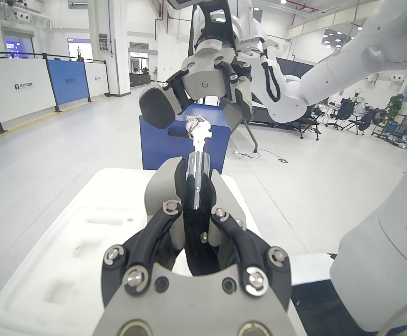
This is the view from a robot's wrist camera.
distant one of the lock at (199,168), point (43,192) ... Point (43,192).
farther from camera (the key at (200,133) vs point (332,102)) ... Point (332,102).
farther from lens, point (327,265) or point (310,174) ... Point (310,174).
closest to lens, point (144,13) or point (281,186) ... Point (281,186).
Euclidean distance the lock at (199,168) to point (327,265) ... 0.90 m.
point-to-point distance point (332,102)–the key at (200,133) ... 7.05 m.
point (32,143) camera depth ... 1.95 m.
